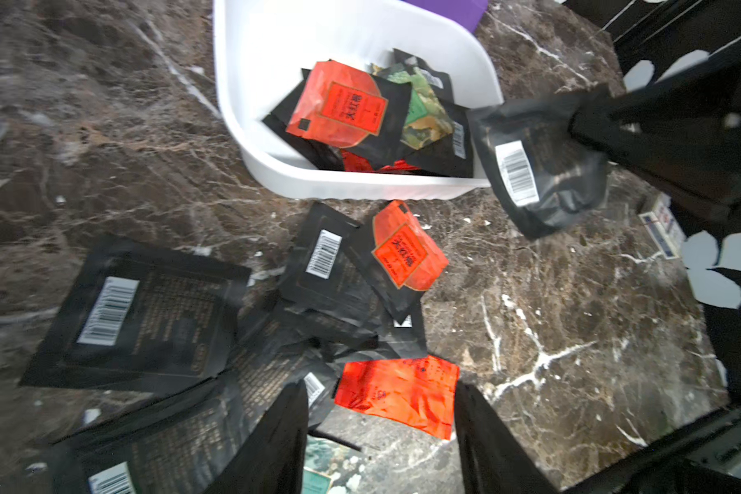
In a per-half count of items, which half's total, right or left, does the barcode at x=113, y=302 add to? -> left
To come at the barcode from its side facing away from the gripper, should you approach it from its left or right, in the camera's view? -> left
